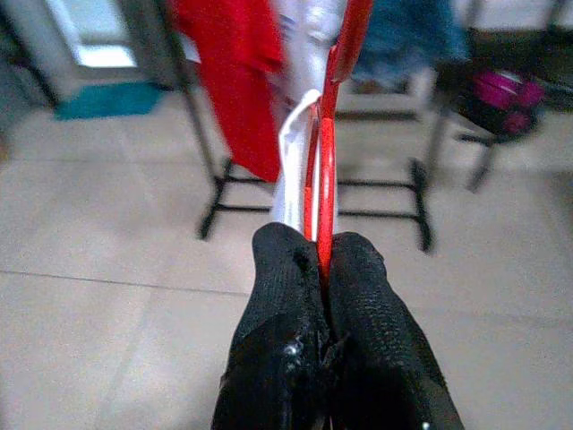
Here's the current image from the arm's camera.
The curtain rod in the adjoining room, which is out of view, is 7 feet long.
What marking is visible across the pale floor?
The pale floor is marked by thin, straight lines between its tiles.

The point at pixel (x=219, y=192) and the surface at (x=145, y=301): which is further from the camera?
The point at pixel (x=219, y=192)

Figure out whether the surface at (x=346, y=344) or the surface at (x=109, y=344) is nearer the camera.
The surface at (x=346, y=344)

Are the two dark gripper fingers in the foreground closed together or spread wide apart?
The two dark gripper fingers are closed together.

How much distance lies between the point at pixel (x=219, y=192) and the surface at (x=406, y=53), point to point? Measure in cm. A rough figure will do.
64 cm

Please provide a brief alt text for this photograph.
A dark gripper holds a red hanger in front of a clothes rack on a tiled floor.

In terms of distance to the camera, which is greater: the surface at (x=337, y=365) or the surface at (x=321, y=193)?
The surface at (x=321, y=193)

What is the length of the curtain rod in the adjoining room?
The curtain rod in the adjoining room is 7 feet long.

